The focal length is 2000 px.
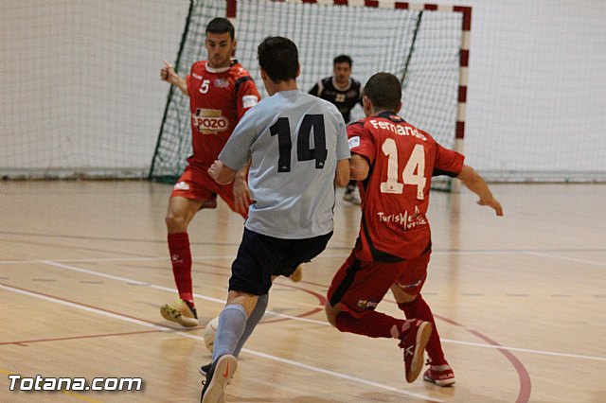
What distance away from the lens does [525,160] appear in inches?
1303

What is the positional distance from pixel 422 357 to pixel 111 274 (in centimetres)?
615

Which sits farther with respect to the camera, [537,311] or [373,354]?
[537,311]

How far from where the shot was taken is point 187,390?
8937mm

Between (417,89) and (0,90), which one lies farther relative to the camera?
(417,89)

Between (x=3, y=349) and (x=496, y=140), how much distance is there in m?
22.8

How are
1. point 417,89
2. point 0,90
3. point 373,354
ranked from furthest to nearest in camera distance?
1. point 417,89
2. point 0,90
3. point 373,354

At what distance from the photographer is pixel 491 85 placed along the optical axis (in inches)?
1266

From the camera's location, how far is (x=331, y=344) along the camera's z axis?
35.9 ft

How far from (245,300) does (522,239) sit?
12.3 m

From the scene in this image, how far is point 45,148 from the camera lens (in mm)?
27437

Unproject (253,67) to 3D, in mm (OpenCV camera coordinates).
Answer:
(-723, -1949, 29094)

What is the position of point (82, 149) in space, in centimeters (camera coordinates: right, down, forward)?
(-308, -72, 2800)

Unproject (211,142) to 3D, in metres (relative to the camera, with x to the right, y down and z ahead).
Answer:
(-0.56, -0.36, 12.28)

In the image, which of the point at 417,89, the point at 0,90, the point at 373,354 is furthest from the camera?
the point at 417,89

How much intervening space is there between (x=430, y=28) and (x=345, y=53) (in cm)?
150

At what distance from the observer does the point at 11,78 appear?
87.5ft

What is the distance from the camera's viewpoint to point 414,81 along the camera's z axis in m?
31.3

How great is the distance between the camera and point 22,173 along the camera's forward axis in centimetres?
2722

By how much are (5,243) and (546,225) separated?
7920 mm

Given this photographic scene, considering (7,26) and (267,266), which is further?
(7,26)

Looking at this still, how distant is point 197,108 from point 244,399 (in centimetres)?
396

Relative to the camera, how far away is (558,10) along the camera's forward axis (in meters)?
33.0
